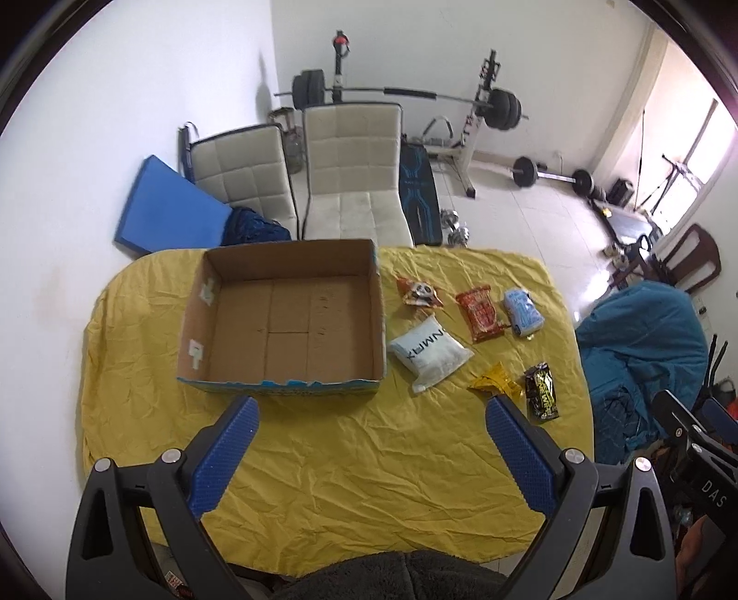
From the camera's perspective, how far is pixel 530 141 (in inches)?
70.68

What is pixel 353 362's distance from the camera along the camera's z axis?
1.163 feet

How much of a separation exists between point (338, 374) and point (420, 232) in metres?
1.164

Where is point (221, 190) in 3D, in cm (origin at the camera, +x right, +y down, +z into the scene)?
(-50.6, -41.7, 80.4)

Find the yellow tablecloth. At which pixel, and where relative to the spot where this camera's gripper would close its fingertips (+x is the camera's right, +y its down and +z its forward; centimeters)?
[351,462], offset (-2.2, 13.7, 16.5)

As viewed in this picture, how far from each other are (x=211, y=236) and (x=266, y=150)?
0.335 metres

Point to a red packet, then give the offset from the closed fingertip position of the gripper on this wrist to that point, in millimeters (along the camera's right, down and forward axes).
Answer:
(480, 312), offset (165, -37, 273)

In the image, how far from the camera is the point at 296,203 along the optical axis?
0.974 metres

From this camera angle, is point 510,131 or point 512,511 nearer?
point 512,511

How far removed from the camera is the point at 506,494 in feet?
0.908

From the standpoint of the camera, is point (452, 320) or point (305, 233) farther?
point (305, 233)

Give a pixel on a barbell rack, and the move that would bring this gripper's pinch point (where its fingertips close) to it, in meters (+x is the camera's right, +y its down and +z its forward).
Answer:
[485,102], offset (0.724, -1.369, 1.182)

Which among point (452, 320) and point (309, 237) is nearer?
point (452, 320)

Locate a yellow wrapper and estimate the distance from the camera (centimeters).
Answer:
(496, 381), 34.9 centimeters

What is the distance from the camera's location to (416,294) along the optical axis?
15.69 inches

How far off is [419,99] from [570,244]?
1.478 meters

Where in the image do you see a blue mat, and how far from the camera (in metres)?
[162,208], 0.607 metres

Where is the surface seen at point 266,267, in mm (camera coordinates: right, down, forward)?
(-148, -65, 380)

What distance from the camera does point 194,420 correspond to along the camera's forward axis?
0.296 m

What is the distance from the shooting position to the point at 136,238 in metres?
0.533

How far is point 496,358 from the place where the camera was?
1.227 feet

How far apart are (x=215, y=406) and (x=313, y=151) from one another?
91.5 centimetres

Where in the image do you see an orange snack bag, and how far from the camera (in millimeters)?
(419,293), 397 millimeters
